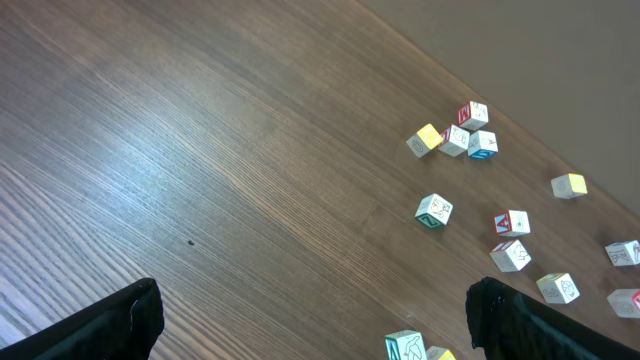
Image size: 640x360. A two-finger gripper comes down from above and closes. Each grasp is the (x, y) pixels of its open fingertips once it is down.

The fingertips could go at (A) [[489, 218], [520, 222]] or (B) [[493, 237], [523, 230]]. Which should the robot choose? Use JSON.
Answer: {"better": "A", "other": "blocked"}

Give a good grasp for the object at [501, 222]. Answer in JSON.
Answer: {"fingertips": [[503, 208], [514, 243]]}

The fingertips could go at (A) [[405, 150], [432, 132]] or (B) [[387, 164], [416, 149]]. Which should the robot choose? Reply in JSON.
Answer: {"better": "A", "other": "finger_hits_object"}

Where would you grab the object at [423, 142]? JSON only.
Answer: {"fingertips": [[410, 132], [427, 158]]}

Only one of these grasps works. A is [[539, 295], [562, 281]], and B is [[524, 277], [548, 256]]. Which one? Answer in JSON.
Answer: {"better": "A", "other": "misses"}

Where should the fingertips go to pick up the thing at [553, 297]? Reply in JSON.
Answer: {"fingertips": [[550, 265], [555, 314]]}

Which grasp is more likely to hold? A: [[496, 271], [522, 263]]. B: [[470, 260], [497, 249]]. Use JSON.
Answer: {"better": "A", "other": "finger_hits_object"}

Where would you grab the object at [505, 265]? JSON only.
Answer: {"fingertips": [[486, 234], [521, 282]]}

